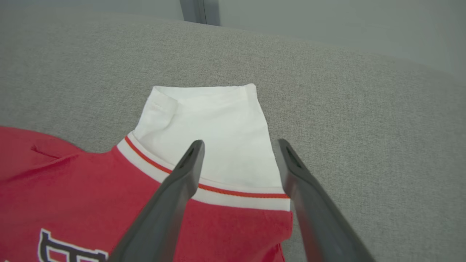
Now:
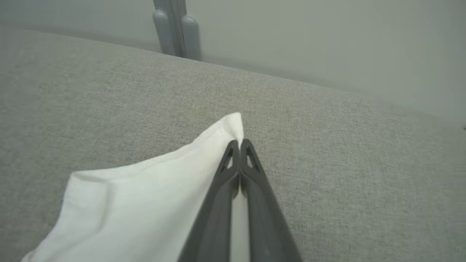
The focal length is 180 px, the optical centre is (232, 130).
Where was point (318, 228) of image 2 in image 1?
[310, 127]
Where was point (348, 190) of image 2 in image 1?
[335, 106]
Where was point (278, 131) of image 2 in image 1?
[285, 69]
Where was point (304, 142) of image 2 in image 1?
[304, 76]
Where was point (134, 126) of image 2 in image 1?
[186, 66]
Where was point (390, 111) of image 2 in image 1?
[379, 58]
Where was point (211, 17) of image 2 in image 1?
out of view
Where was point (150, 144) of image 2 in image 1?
[197, 76]
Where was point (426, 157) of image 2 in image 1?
[405, 90]
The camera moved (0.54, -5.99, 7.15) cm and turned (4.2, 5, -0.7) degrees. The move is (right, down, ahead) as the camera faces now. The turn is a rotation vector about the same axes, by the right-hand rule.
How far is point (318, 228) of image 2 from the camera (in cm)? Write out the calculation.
Match in image 1: (310, 127)
Lens distortion: small
Without the rotation = (310, 127) rotated by (-4.2, -5, 0.7) degrees = (292, 141)
Disparity in y = 141 - 228 = -87 px
Pixels from centre = 141 - 130 = 11 px
Depth = (focal length * move down - pixels from centre * move ahead) / disparity = (180 * (-5.99) - 11 * 7.15) / (-87) = (-1078.2 - 78.65) / (-87) = -1156.85 / (-87) = 13.3 cm
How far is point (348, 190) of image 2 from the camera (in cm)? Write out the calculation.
Match in image 1: (335, 106)
Lens distortion: small
Without the rotation = (335, 106) rotated by (-4.2, -5, 0.7) degrees = (315, 121)
Disparity in y = 121 - 190 = -69 px
Pixels from centre = 121 - 130 = -9 px
Depth = (focal length * move down - pixels from centre * move ahead) / disparity = (180 * (-5.99) - (-9) * 7.15) / (-69) = (-1078.2 - (-64.35)) / (-69) = -1013.85 / (-69) = 14.7 cm
